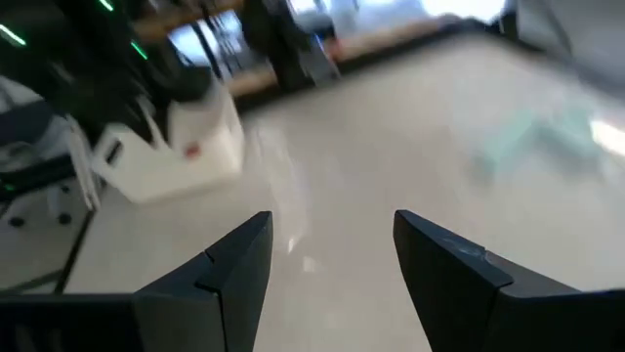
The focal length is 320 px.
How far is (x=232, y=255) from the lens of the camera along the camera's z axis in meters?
0.073

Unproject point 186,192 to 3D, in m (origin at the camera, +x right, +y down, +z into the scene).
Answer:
(-0.178, 0.027, 0.458)

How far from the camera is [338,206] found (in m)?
0.372

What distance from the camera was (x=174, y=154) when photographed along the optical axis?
50.2 cm

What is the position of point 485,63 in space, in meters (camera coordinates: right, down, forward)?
(0.285, -0.179, 0.512)

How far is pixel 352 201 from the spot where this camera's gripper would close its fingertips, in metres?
0.267

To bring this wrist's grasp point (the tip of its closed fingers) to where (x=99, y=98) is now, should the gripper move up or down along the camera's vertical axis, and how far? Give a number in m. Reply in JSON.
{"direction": "up", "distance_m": 0.093}

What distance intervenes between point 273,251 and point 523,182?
0.277 m

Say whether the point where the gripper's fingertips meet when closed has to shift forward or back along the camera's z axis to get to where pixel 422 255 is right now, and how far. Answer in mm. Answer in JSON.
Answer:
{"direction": "back", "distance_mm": 18}

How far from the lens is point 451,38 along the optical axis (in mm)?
580

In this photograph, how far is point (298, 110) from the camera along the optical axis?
1.810ft

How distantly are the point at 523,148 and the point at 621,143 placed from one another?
0.091m

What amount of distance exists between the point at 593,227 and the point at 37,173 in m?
0.822

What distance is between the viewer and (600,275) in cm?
25.5

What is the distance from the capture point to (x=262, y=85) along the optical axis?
623 millimetres

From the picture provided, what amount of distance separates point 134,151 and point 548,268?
0.546m

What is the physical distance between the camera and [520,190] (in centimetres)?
32.9

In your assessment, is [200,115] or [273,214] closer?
[273,214]

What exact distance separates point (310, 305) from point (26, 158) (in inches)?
78.21

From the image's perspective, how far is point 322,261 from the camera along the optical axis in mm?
326

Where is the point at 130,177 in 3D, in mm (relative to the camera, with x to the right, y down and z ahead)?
(-242, 5, 426)

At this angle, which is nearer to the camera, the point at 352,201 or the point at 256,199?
the point at 352,201

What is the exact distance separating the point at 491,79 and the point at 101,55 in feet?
1.682

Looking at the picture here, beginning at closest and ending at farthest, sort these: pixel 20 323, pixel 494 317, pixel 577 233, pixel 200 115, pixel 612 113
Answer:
pixel 20 323 → pixel 494 317 → pixel 577 233 → pixel 612 113 → pixel 200 115

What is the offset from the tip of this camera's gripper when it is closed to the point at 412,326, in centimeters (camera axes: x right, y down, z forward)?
(7.4, 10.7, 15.2)

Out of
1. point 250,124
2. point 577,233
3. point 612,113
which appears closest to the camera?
point 577,233

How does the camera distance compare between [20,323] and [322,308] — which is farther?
[322,308]
